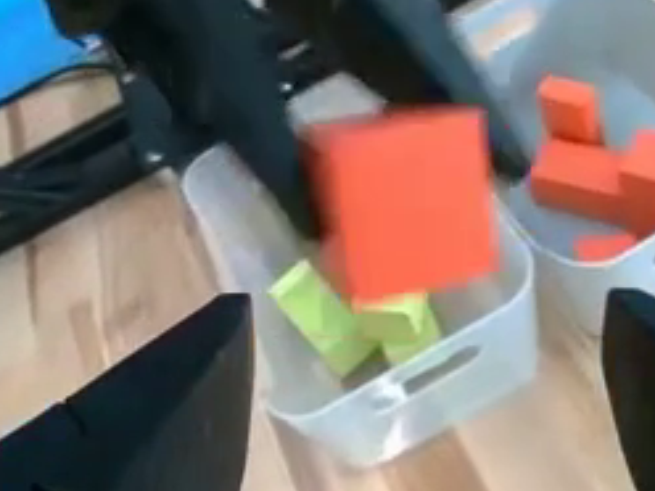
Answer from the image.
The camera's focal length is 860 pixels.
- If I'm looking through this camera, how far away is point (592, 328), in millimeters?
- Approx. 435 millimeters
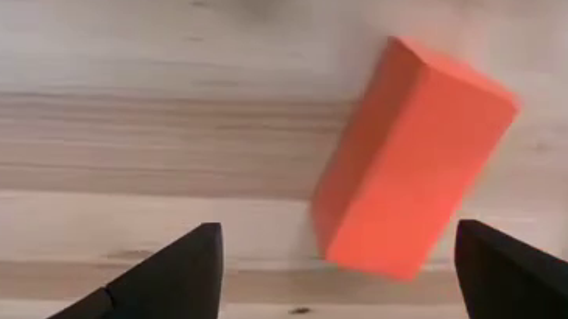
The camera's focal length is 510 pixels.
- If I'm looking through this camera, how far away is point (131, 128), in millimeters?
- Approx. 151 millimeters
